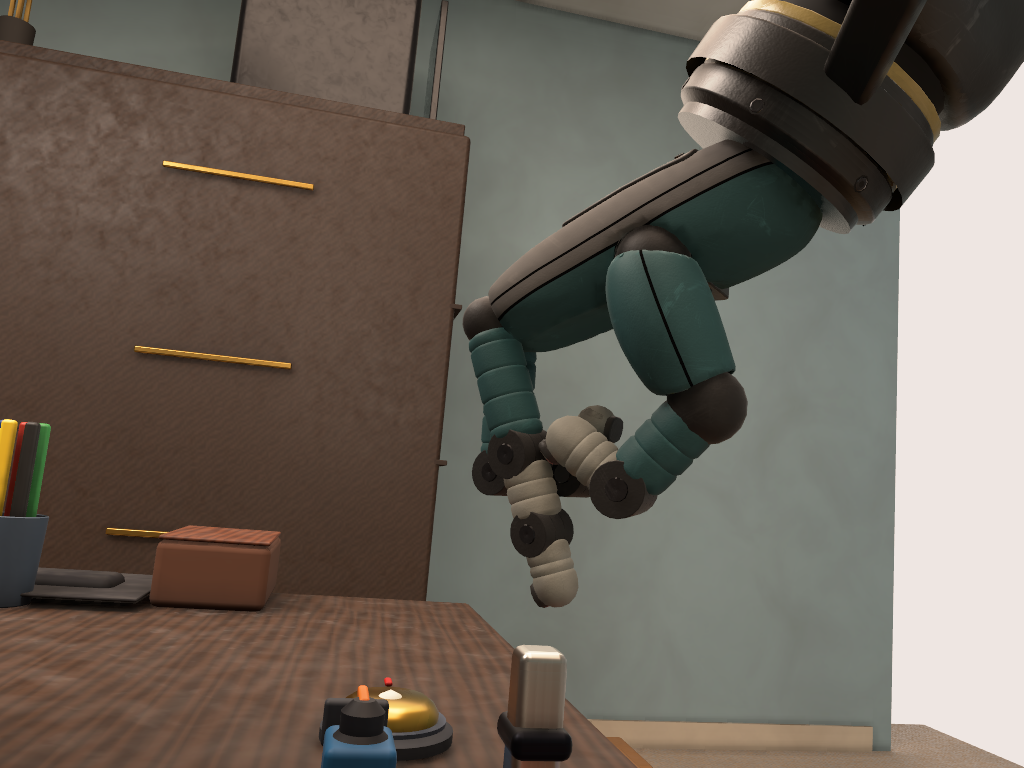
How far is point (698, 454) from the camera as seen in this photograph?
0.19 metres

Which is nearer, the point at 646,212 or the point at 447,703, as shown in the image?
the point at 646,212

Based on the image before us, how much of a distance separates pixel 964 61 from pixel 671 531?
3.12 meters

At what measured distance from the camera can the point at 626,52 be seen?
3.38 metres

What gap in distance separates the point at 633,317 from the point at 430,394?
203.1cm

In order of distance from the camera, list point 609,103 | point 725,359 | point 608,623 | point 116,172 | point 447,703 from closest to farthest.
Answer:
point 725,359, point 447,703, point 116,172, point 608,623, point 609,103

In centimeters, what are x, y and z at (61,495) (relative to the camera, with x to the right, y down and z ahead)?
(-113.7, 28.1, 196.2)

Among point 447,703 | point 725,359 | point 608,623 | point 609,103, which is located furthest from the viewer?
point 609,103

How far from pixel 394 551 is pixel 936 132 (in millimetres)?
2052

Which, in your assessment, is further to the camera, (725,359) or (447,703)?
(447,703)

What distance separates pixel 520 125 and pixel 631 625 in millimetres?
2087

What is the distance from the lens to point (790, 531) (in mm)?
3290

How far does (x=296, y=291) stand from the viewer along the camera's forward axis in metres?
2.15

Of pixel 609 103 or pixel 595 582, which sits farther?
pixel 609 103

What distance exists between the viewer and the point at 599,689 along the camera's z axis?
3033 mm

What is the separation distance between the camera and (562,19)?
3.33 metres

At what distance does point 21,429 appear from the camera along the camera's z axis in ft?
3.35

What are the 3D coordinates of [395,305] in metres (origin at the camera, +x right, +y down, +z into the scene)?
(-0.330, -0.222, 2.204)

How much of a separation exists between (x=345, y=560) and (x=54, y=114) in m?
1.42

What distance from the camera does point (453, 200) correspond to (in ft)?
7.47

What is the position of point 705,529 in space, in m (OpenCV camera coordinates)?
(0.798, 0.600, 3.207)

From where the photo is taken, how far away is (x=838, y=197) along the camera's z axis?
0.18 meters

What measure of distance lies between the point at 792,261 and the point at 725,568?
137.3 cm
